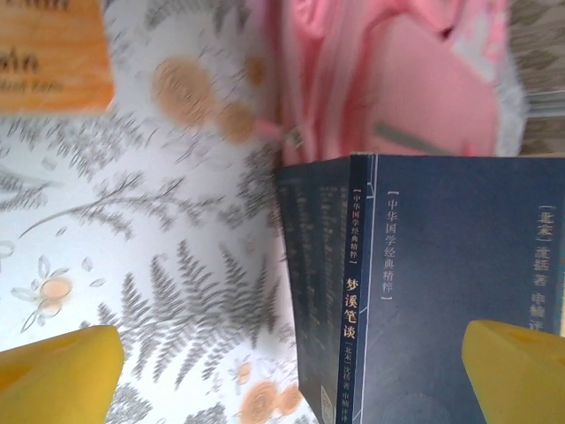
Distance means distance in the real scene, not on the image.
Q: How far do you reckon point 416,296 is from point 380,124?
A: approximately 14.0 cm
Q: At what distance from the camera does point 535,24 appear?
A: approximately 59.1 cm
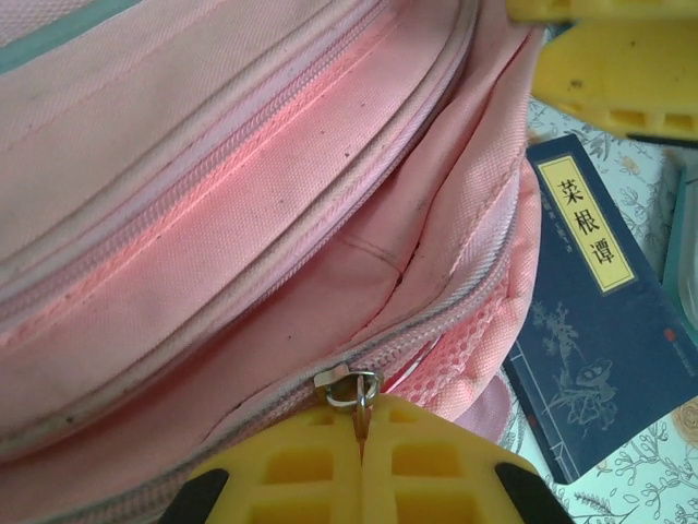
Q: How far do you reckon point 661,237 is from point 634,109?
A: approximately 25.4 cm
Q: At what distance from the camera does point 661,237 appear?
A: approximately 32.0 cm
